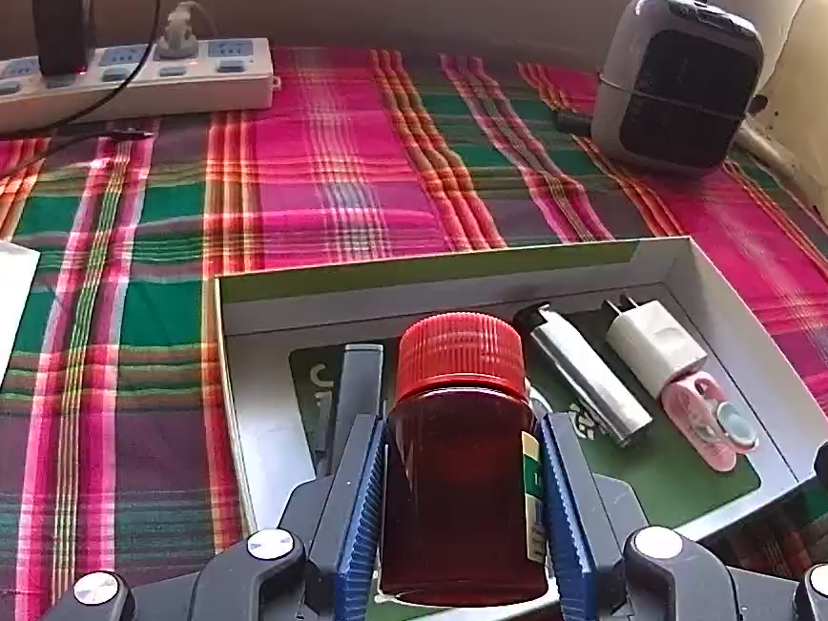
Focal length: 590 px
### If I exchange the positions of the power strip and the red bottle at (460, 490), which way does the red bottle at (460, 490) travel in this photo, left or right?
Left

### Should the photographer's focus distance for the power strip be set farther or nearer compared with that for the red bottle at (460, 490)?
Farther

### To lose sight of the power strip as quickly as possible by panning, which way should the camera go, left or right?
Right

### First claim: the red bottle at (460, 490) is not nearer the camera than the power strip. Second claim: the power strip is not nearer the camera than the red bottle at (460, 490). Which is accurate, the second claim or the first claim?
The second claim

